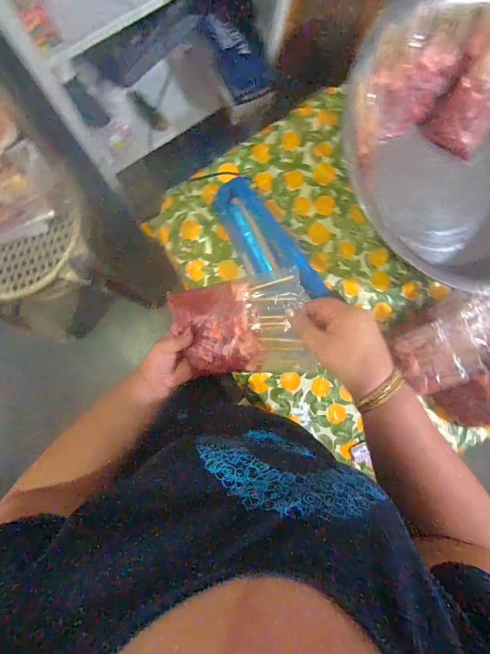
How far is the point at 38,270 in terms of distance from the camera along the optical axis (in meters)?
0.73

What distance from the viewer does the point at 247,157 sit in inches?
27.05

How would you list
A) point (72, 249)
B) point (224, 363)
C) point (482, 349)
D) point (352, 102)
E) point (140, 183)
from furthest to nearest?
1. point (140, 183)
2. point (72, 249)
3. point (482, 349)
4. point (352, 102)
5. point (224, 363)

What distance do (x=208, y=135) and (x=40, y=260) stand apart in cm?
53.9

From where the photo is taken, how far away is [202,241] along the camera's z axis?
26.16 inches

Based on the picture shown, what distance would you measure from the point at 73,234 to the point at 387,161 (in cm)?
77.9

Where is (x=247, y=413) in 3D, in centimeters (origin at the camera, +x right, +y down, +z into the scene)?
(0.5, 13.5, 47.7)

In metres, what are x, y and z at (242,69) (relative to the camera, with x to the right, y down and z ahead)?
(-0.007, -0.605, 0.716)

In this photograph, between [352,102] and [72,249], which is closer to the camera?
[352,102]

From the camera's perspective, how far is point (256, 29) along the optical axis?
2.152 feet

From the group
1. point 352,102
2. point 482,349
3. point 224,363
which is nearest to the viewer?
point 224,363

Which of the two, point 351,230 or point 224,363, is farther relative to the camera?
point 351,230

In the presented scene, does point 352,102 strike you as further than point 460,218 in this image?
No

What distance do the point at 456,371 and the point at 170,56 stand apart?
2.960 ft

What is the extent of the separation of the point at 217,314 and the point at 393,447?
265mm

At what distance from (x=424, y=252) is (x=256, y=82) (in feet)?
1.90

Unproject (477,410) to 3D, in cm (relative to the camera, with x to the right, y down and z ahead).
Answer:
(50.2, 17.9, 65.8)

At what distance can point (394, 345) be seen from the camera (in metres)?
0.64

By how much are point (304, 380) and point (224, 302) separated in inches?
13.76

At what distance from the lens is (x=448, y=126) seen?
697mm

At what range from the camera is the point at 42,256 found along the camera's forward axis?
72.8 centimetres

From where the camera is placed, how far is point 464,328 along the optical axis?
0.63m

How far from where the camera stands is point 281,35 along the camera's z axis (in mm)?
658
